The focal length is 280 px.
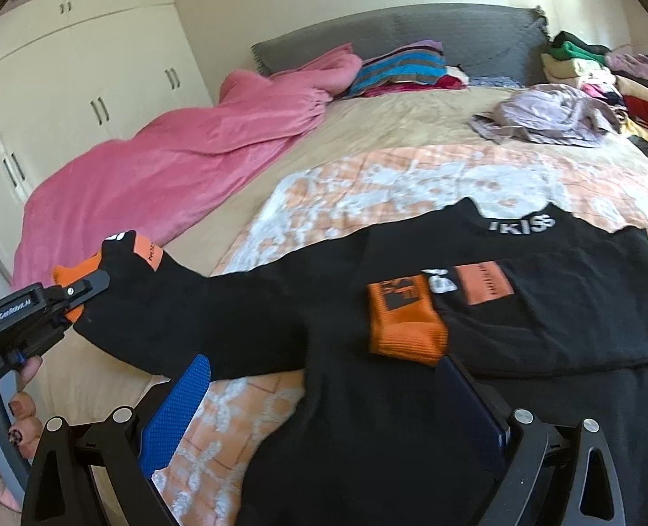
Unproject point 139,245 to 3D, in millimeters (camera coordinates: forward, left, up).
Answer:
(221, 172, 19)

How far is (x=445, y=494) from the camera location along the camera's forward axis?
0.355 feet

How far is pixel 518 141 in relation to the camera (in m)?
0.480

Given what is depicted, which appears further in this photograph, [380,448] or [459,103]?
[459,103]

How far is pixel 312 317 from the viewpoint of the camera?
9.20 inches

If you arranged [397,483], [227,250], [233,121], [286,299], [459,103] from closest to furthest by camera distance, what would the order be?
[397,483]
[286,299]
[227,250]
[233,121]
[459,103]

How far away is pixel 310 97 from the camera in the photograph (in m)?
1.080

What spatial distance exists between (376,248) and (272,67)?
219.0 cm

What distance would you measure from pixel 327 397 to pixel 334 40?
7.112ft

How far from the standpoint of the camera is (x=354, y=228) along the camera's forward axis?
35.5cm

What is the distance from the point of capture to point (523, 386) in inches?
5.40

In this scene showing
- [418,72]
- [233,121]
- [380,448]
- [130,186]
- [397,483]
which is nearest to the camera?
[397,483]

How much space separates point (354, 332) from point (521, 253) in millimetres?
190

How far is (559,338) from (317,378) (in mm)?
192

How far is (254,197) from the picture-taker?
1.893 ft

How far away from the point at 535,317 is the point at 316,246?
24.1 cm

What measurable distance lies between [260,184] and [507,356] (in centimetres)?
61.4

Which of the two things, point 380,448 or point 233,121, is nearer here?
point 380,448

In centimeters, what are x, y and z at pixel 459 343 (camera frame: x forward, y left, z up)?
(17.1, -9.3, -5.4)

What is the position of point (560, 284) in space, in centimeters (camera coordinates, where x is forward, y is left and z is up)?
(18.9, -21.8, -1.6)

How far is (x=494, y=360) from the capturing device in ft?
0.509

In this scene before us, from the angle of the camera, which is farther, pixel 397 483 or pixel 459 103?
pixel 459 103

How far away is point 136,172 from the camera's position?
479mm
